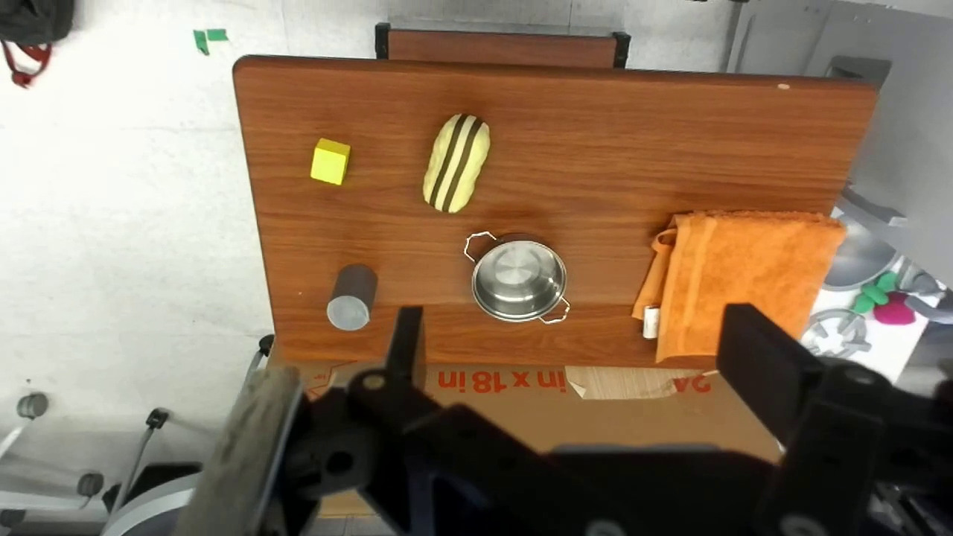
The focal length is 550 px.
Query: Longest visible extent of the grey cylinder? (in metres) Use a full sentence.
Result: Taking its longest dimension, the grey cylinder measures about 0.073m.
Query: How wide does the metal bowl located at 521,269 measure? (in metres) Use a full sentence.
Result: The span of the metal bowl located at 521,269 from edge to edge is 0.100m.
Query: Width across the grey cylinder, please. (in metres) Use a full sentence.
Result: For the grey cylinder, the width is 0.043m.
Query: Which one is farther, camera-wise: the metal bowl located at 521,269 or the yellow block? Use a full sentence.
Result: Of the two, the metal bowl located at 521,269 and the yellow block, the farther is the metal bowl.
